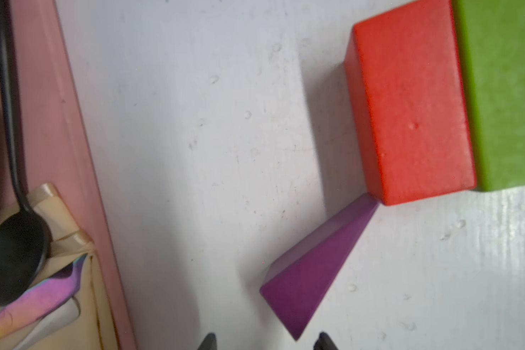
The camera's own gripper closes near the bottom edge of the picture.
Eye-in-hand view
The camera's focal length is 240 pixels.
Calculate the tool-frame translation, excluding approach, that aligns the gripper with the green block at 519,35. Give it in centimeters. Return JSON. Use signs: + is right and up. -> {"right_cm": 7.5, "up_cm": 9.8}
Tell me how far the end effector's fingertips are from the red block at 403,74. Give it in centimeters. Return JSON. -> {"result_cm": 10.3}
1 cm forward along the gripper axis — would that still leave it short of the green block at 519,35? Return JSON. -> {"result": true}
